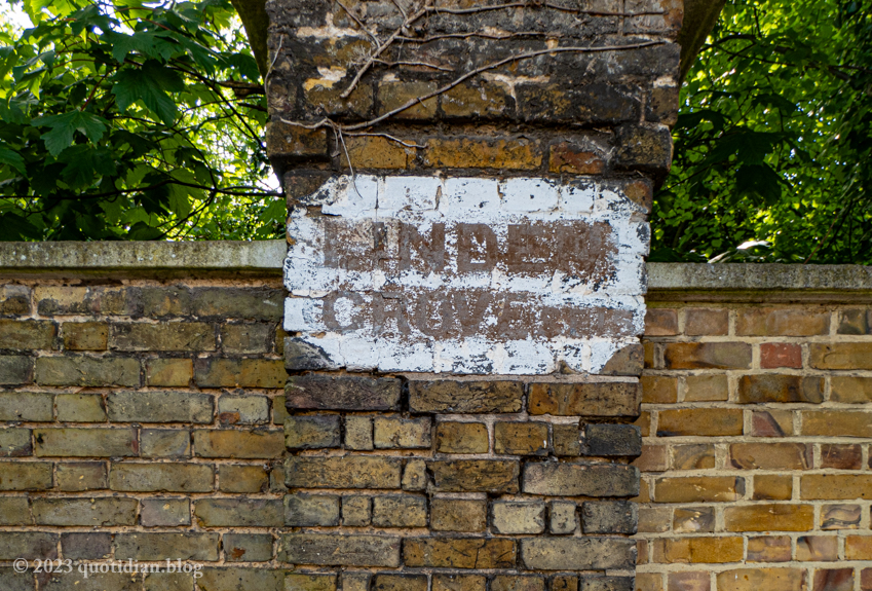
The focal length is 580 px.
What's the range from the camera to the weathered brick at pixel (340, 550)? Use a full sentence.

The depth of the weathered brick at pixel (340, 550) is 1056 millimeters.

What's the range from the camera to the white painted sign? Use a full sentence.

The depth of the white painted sign is 1038 millimeters.

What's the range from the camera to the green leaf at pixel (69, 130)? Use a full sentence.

The depth of the green leaf at pixel (69, 130) is 1211 millimeters.

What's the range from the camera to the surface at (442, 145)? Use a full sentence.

The depth of the surface at (442, 145) is 1043 millimeters.

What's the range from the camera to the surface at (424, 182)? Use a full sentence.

The depth of the surface at (424, 182) is 1040 millimeters.

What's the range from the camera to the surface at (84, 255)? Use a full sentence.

The depth of the surface at (84, 255) is 1194 millimeters.

